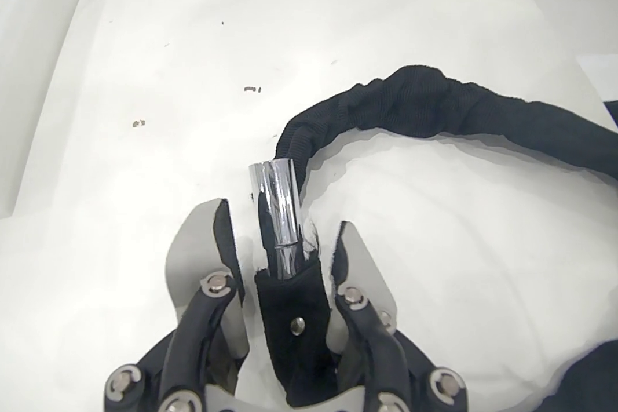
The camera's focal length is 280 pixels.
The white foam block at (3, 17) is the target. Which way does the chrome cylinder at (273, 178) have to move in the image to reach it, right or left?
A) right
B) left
B

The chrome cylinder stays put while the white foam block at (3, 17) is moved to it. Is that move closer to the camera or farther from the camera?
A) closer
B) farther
A

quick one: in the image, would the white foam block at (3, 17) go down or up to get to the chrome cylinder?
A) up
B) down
B

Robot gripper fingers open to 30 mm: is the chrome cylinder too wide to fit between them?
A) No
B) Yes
A

